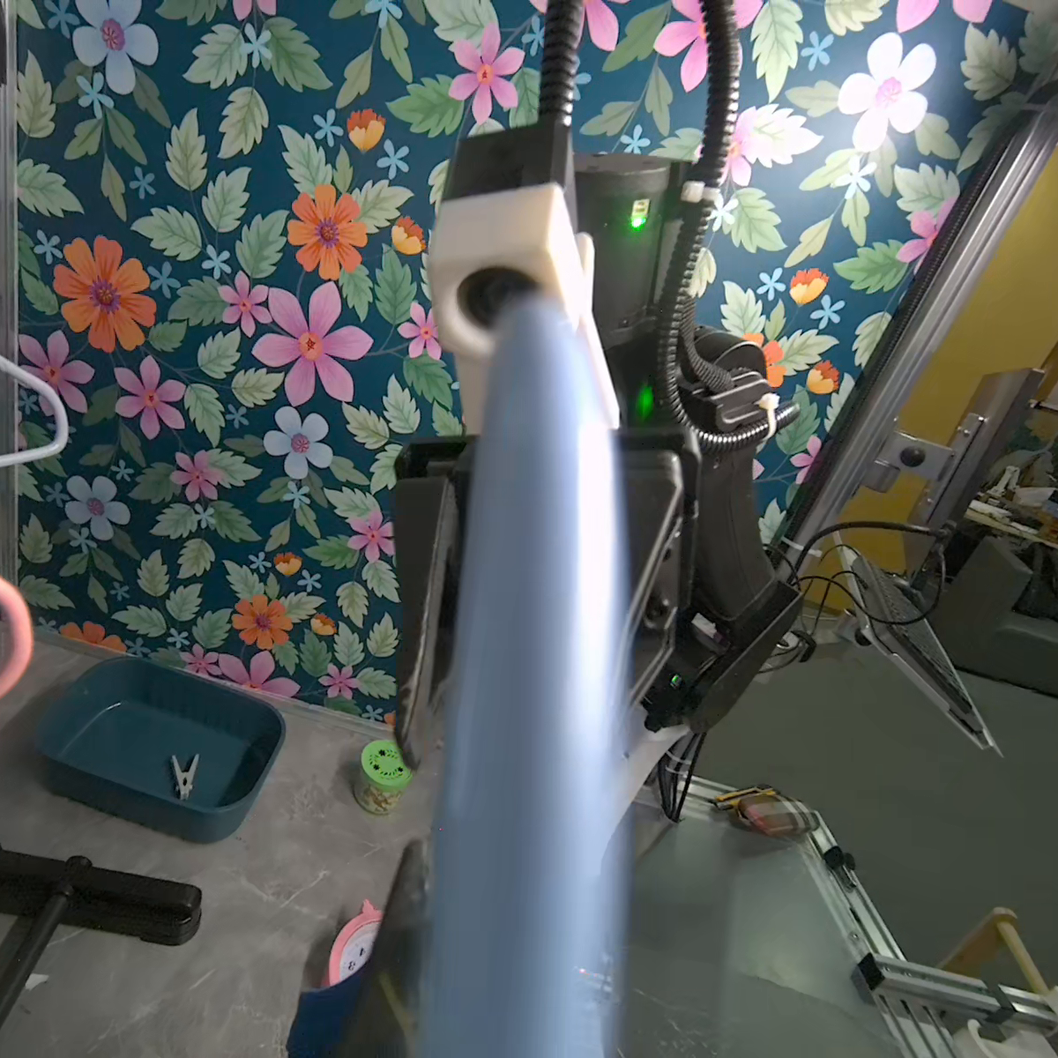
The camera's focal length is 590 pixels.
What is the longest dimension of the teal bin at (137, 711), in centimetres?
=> About 25.2 centimetres.
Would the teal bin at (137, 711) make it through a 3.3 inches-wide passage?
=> No.
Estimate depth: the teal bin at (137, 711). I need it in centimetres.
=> About 75.3 centimetres.
